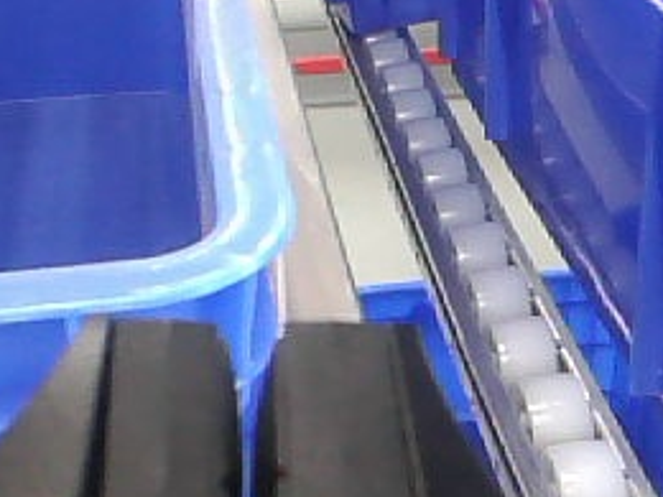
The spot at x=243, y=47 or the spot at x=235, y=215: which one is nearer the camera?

The spot at x=235, y=215

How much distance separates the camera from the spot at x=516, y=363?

47.4 cm

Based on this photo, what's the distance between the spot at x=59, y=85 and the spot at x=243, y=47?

33.3 cm

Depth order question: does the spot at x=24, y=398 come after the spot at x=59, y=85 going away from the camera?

Nope

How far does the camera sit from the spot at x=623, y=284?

46.3 cm

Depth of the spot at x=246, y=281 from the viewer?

22.7 cm

